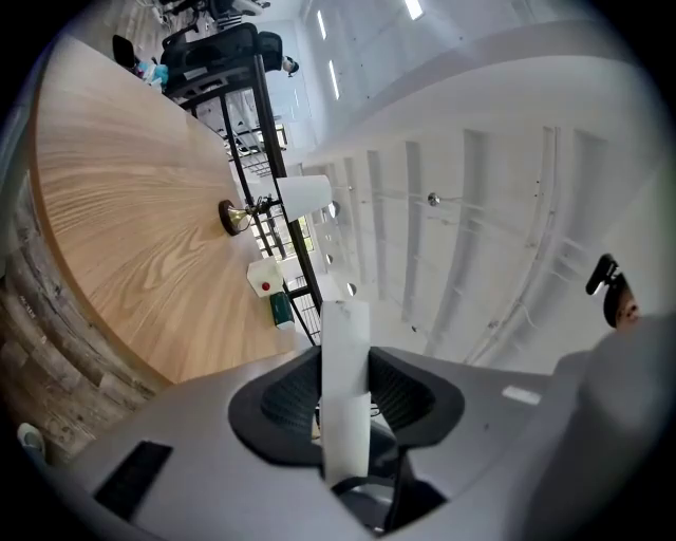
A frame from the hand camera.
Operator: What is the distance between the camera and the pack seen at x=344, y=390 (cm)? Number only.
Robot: 8.7
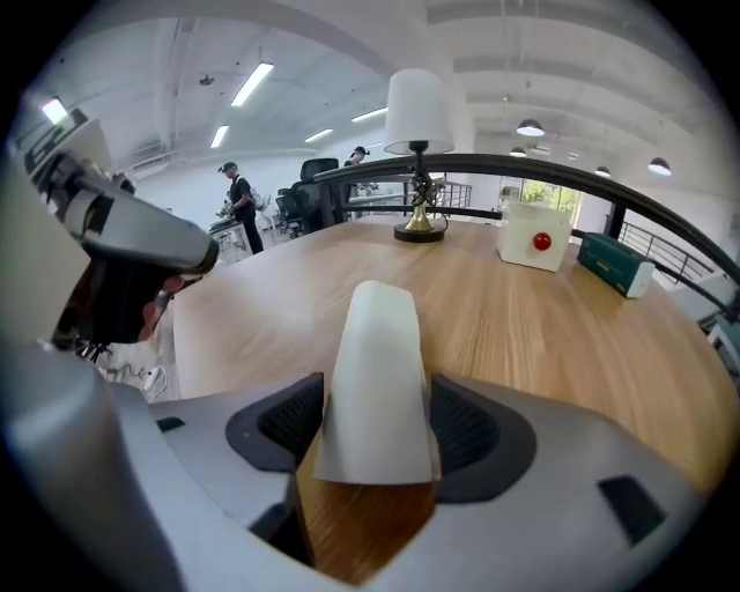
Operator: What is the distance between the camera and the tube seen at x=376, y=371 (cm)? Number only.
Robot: 9.5
